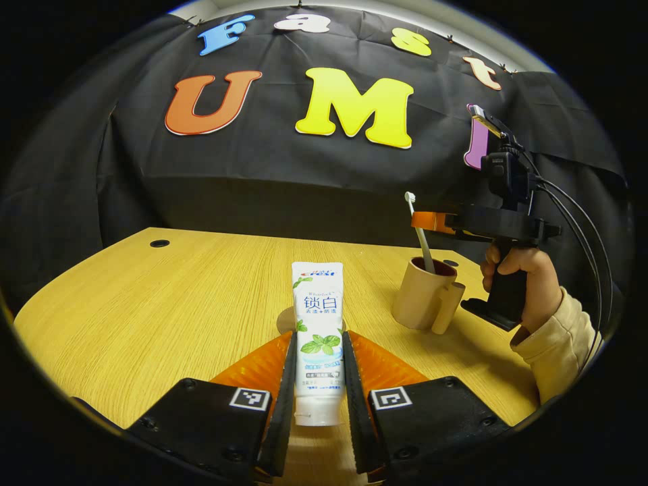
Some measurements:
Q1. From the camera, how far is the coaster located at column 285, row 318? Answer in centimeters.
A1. About 25.7 cm from the camera.

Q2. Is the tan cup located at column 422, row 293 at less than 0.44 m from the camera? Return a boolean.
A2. True

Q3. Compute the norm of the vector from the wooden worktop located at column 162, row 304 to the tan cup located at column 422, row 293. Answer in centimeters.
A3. Around 35.1 cm, point to point.

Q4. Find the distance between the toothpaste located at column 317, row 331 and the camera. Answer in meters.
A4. Somewhere near 0.125 m.

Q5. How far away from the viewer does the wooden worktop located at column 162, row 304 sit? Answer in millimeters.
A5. That's 225 mm.

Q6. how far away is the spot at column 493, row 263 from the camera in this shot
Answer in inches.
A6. Around 7.5 in.

